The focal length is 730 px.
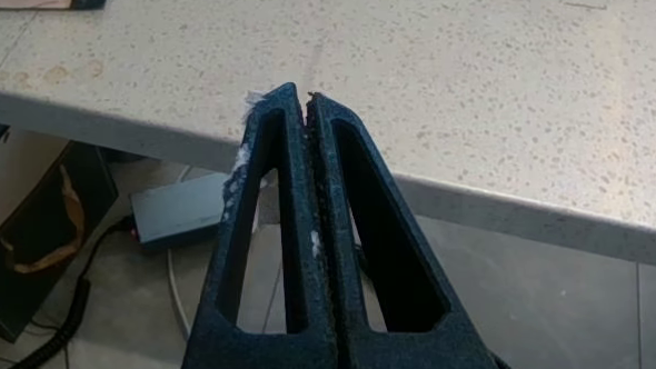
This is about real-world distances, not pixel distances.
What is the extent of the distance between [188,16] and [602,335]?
3.269 feet

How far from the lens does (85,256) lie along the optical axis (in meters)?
1.227

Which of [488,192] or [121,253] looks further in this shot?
[121,253]

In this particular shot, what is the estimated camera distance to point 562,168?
0.406 meters

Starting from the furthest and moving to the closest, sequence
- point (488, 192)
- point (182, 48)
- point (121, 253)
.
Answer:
point (121, 253), point (182, 48), point (488, 192)

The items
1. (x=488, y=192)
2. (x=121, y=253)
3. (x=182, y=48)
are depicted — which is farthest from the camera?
(x=121, y=253)

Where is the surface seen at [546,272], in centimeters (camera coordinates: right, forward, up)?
(35.7, 125.9, -14.4)

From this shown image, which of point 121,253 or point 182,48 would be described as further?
point 121,253

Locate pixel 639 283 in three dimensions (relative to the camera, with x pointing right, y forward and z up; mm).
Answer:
(505, 1261, -160)

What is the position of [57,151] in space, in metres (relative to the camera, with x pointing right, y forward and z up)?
(-0.397, 1.024, 0.048)

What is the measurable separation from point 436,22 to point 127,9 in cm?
19.2

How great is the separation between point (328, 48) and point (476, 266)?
888 mm

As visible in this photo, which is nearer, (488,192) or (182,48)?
(488,192)

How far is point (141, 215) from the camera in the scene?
4.042 feet

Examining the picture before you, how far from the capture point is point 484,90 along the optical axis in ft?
1.404

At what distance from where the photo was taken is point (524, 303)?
123.4 cm

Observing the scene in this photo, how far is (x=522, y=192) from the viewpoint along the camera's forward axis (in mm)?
396

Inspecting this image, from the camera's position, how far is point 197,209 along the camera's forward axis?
1.243m

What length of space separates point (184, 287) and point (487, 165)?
2.945 feet

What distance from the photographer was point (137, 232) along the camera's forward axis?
1223mm

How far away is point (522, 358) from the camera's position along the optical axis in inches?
47.08

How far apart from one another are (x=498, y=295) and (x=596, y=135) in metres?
0.856

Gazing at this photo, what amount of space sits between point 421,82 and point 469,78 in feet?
0.094
